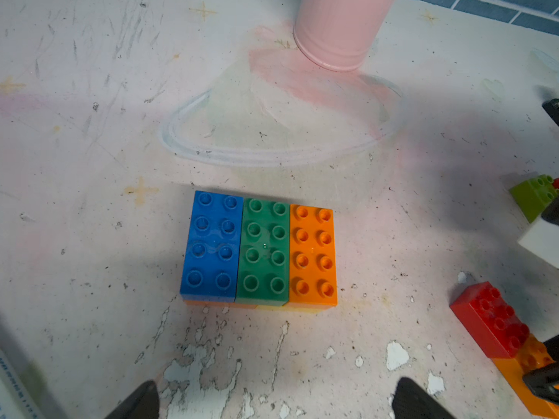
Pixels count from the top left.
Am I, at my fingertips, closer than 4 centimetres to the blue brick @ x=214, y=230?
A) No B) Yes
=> A) No
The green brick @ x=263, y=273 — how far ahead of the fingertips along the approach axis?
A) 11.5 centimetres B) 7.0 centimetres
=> B) 7.0 centimetres
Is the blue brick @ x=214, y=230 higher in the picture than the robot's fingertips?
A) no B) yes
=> B) yes
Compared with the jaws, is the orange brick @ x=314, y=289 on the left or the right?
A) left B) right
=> B) right
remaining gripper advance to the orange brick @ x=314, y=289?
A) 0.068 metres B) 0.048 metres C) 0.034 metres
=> A) 0.068 metres
